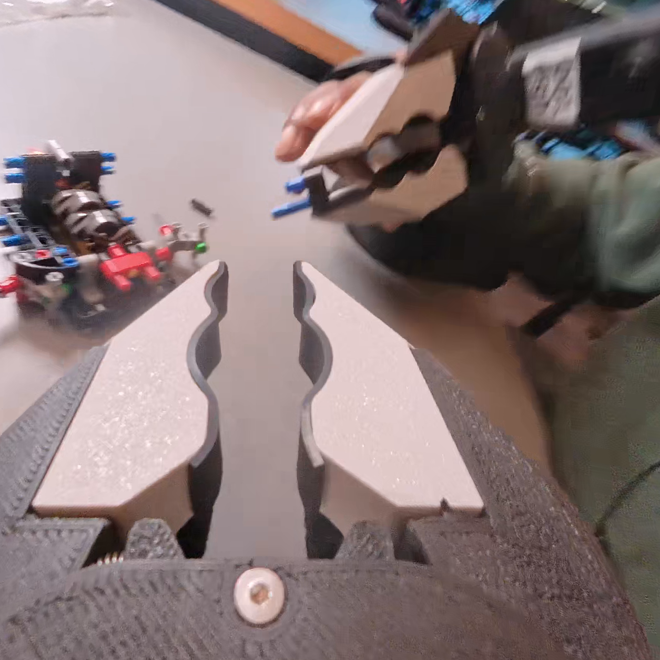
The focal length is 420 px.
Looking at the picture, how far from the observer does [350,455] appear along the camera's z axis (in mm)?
74

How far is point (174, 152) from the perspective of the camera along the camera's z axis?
307mm

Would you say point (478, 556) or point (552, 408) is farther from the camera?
point (552, 408)

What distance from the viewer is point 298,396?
0.223 meters

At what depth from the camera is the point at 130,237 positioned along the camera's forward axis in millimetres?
192

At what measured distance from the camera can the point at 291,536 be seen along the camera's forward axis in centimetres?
17.6

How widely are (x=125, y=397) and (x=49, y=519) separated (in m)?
0.025

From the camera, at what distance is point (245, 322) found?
9.24 inches

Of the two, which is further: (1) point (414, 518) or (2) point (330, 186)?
(2) point (330, 186)

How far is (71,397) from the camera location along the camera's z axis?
75 mm

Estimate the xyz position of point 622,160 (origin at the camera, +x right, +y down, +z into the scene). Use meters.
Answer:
(0.242, -0.147, 0.400)

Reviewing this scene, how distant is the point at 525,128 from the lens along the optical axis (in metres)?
0.261

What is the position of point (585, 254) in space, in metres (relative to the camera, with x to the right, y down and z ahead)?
(0.213, -0.067, 0.403)

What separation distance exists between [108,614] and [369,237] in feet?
1.080

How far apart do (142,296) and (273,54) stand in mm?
532

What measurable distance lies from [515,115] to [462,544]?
0.258 m
